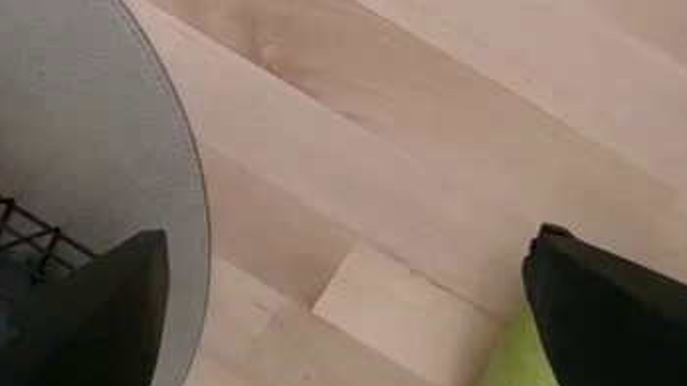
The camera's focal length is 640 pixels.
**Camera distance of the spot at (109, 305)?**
Roughly 77 millimetres.

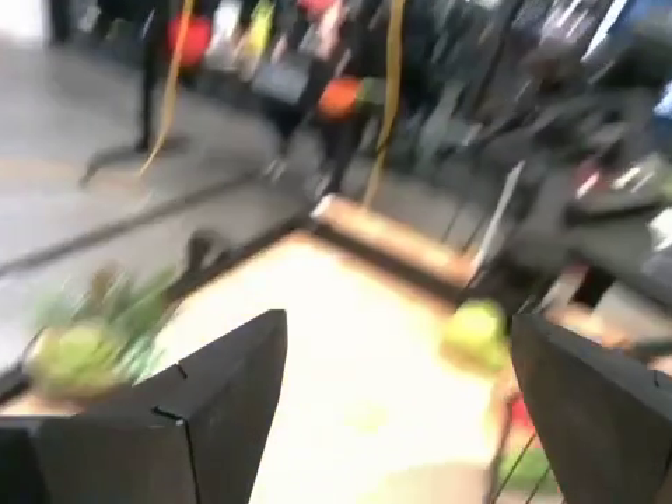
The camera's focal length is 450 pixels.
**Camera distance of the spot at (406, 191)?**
Roughly 2839 millimetres.

